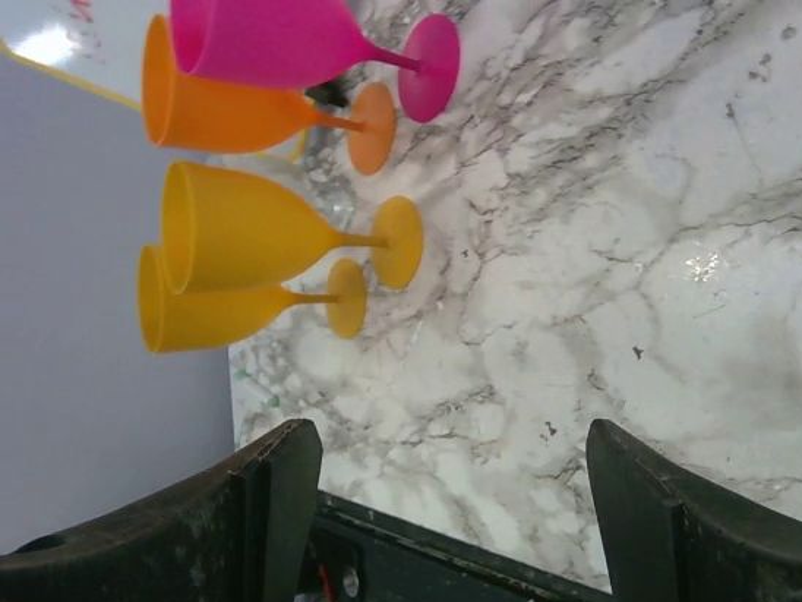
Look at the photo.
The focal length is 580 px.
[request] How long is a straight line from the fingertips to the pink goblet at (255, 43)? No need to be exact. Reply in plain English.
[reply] 28 cm away.
